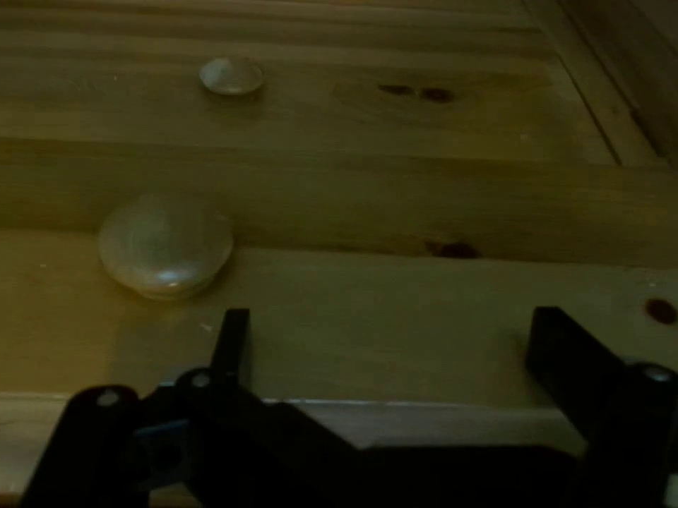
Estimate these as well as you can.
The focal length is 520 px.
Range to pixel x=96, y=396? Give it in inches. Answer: 4.0
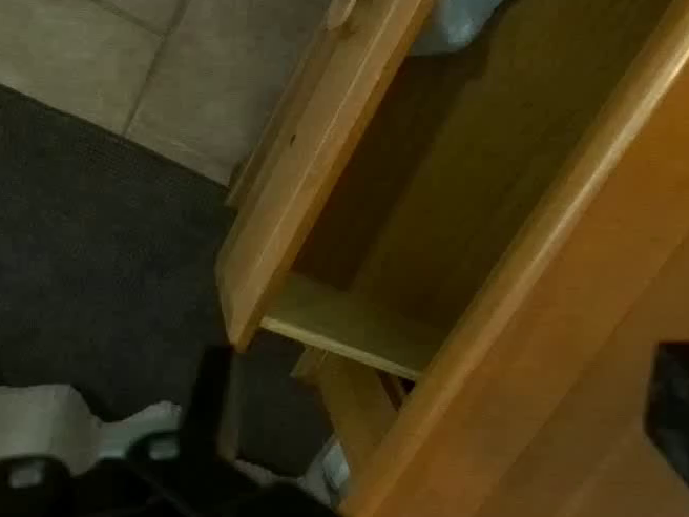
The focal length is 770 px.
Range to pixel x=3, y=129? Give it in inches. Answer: 49.6
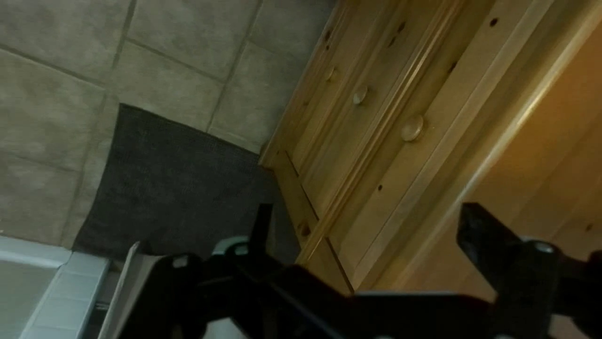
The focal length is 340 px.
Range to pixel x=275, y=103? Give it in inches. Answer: 47.8
